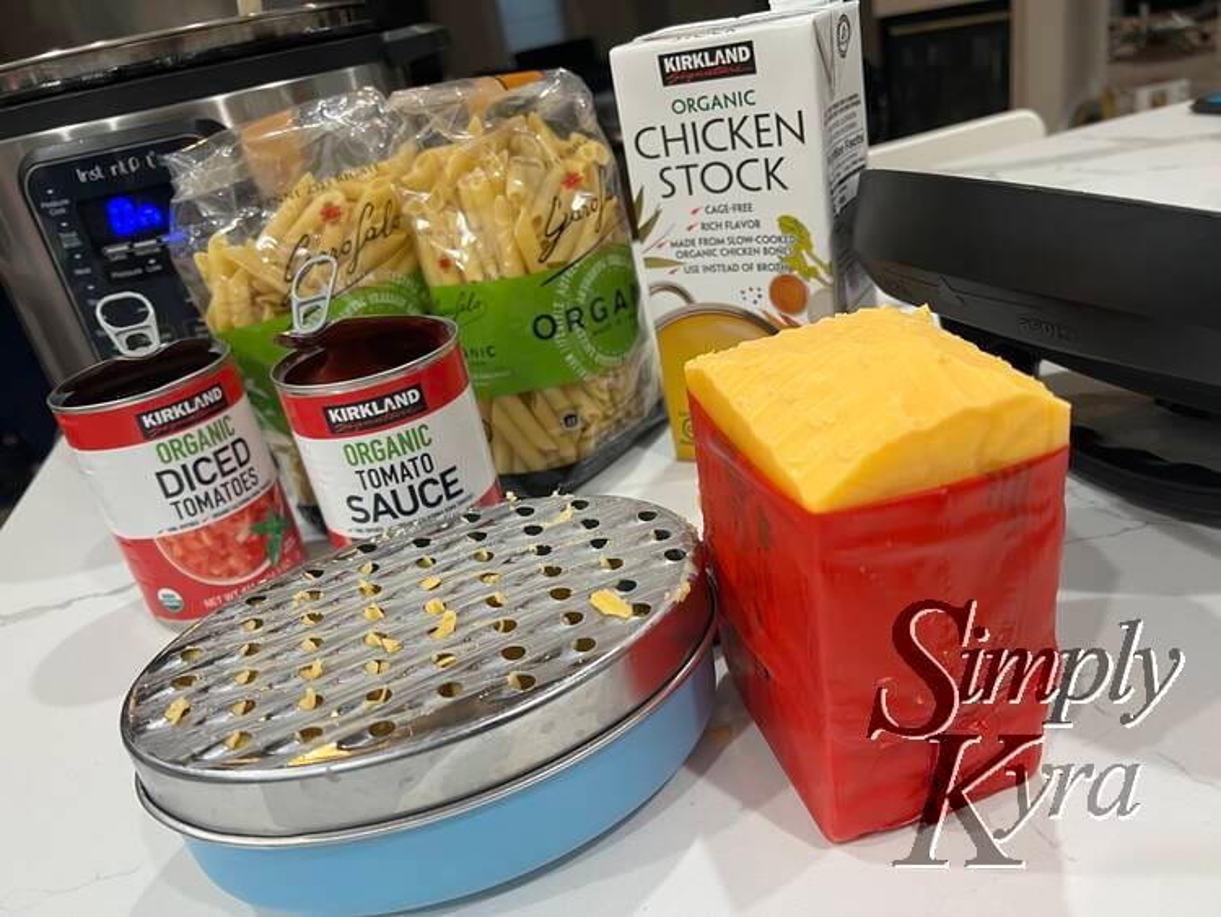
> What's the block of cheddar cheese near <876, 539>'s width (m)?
Width-wise, the block of cheddar cheese near <876, 539> comes in at 0.099 m.
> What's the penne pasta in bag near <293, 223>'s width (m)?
Width-wise, the penne pasta in bag near <293, 223> comes in at 0.110 m.
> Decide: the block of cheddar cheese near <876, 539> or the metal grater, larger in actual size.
If the block of cheddar cheese near <876, 539> and the metal grater were placed side by side, the bigger would be the metal grater.
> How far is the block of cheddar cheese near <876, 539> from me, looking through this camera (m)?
Along the camera's viewing axis, the block of cheddar cheese near <876, 539> is 0.376 m out.
